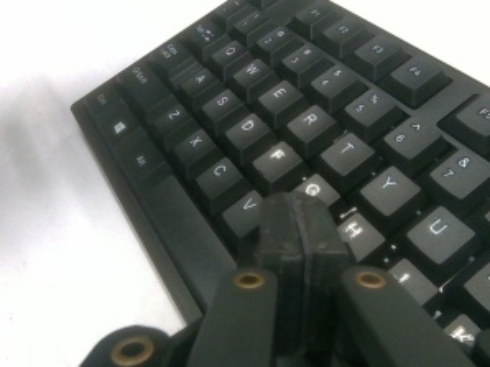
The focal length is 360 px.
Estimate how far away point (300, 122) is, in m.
0.130
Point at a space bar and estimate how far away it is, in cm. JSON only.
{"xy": [203, 260], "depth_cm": 11.4}
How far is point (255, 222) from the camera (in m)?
0.112
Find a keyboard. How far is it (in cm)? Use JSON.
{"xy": [285, 101], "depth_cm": 13.7}
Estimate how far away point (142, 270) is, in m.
0.137
